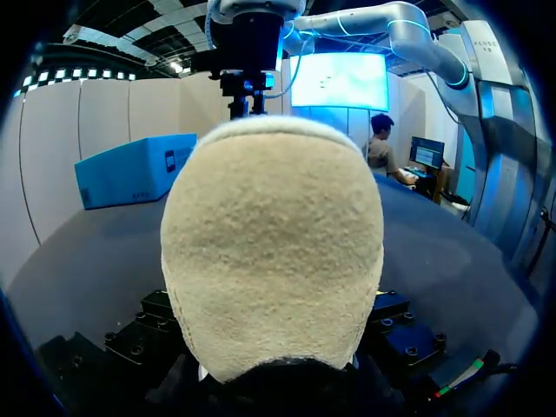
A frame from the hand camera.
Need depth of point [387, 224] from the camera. 242 millimetres from the camera.
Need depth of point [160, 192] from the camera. 356 millimetres from the camera.
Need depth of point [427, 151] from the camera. 1681 millimetres from the camera.
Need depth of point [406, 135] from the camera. 1942 millimetres from the camera.
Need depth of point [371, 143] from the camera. 1629 millimetres from the camera.
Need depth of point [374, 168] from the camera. 1695 millimetres from the camera.
